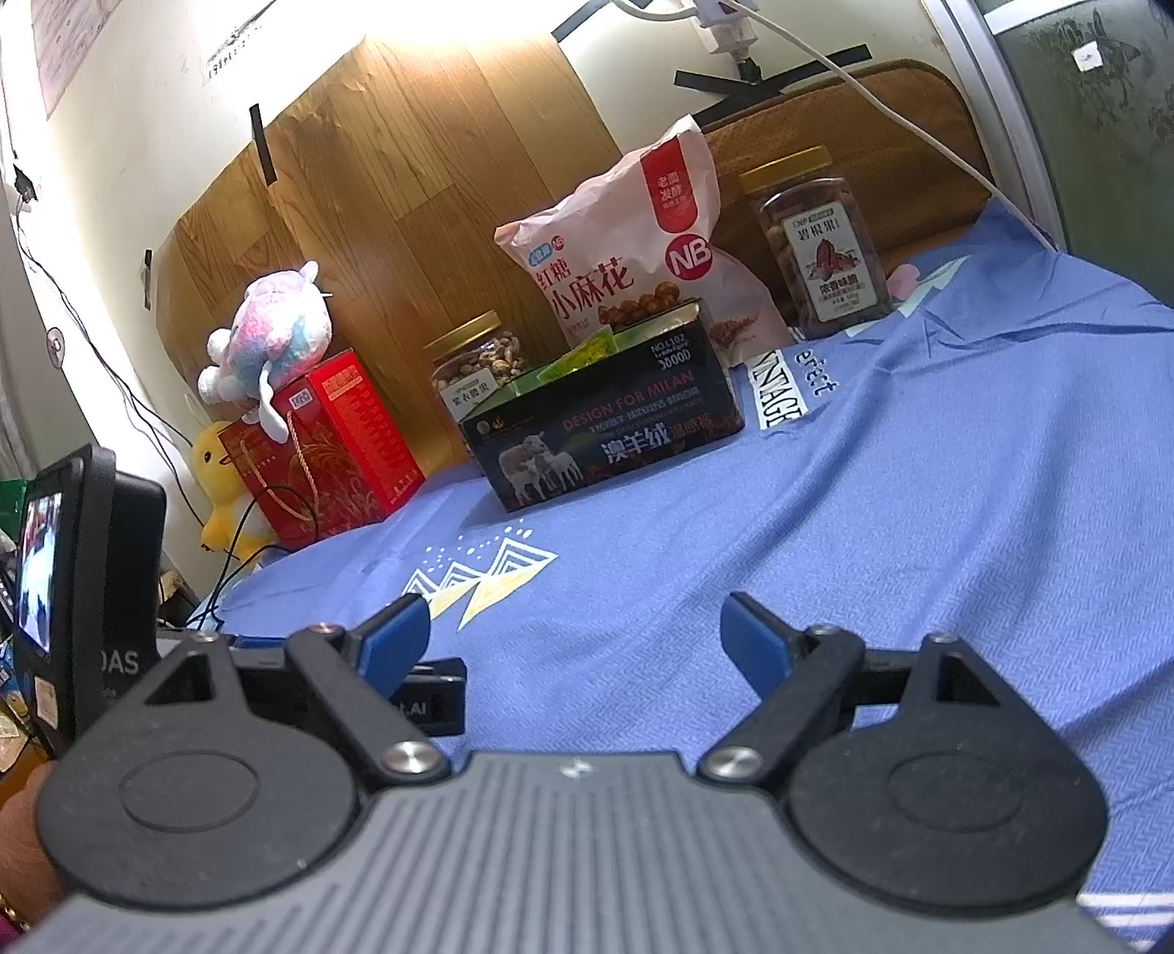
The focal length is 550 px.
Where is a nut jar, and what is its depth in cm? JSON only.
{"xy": [478, 356], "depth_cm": 54.1}
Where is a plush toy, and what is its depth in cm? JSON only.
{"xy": [279, 336], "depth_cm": 53.5}
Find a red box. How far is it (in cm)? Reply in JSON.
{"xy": [360, 465], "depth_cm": 59.1}
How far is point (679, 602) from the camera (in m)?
0.237
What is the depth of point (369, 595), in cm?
42.4
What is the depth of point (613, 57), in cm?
44.7
